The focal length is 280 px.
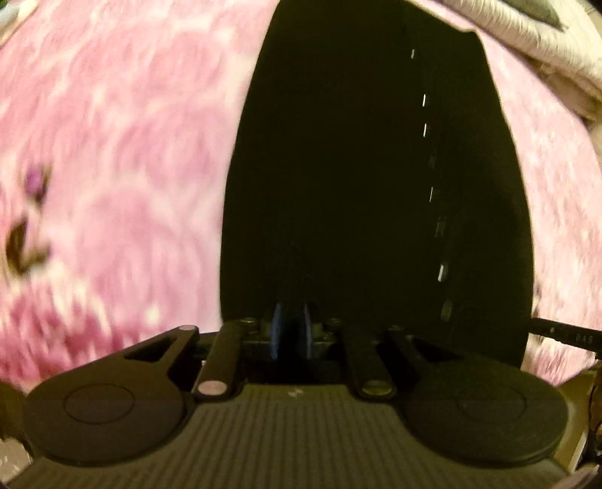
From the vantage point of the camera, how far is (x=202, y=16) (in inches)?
10.35

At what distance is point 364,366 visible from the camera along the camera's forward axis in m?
0.074

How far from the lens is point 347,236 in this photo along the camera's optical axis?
0.230 meters

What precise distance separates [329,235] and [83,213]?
0.681 ft

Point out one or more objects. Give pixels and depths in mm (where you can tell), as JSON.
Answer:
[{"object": "white ribbed cover", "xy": [534, 56]}, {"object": "black garment", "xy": [361, 181], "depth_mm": 250}, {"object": "pink blanket", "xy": [124, 158], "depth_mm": 202}]

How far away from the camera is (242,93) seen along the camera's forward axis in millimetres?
244

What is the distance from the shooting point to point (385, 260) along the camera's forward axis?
0.228 metres

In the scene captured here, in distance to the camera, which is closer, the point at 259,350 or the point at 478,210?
the point at 259,350

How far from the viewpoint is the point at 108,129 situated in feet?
0.669

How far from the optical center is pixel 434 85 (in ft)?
0.976

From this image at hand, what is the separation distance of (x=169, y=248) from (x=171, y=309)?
45 millimetres

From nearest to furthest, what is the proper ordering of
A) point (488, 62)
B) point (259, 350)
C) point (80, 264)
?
point (259, 350) < point (80, 264) < point (488, 62)

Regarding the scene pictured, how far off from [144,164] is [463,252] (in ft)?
1.015

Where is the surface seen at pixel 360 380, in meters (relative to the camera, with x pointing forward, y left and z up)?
(0.067, -0.017, -0.037)

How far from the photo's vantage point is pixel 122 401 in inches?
1.99

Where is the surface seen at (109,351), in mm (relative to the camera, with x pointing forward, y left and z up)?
(167, 141, -82)

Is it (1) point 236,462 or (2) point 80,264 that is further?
(2) point 80,264

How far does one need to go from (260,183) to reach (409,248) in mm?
140
